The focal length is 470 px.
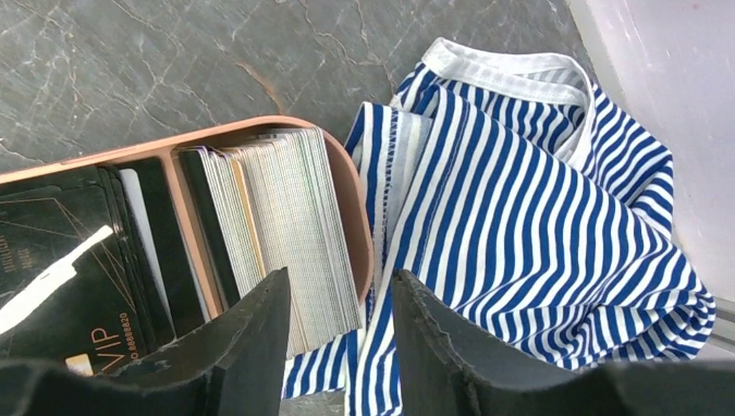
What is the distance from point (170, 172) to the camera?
208 millimetres

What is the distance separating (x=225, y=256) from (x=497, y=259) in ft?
0.457

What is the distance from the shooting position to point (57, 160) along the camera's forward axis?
0.634 ft

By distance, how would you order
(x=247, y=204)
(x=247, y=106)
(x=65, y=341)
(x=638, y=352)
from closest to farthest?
(x=247, y=204)
(x=65, y=341)
(x=247, y=106)
(x=638, y=352)

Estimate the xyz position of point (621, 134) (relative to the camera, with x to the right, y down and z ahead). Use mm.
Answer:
(162, -47, 309)

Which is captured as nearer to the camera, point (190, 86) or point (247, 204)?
point (247, 204)

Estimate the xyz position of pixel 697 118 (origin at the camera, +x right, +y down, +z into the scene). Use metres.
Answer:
(0.214, -0.058, 0.317)

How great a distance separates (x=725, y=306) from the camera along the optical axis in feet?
1.321

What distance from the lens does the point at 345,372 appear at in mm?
251

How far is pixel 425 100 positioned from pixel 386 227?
0.065m

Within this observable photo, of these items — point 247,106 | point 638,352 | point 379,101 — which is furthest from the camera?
point 638,352

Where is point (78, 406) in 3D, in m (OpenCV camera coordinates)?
(-0.023, 0.016, 0.035)

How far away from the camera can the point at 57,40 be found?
0.187 m

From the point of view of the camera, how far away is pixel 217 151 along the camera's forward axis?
173 millimetres

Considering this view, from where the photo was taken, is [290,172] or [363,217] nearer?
[290,172]

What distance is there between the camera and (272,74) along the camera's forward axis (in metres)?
0.225

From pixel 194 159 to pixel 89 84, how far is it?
0.072 m

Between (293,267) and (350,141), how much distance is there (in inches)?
3.09

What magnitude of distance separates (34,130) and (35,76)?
21 mm

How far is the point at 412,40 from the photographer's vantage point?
0.829 feet

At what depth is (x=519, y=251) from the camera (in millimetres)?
247

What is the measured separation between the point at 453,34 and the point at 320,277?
15.8 cm

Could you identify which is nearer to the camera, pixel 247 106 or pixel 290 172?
pixel 290 172
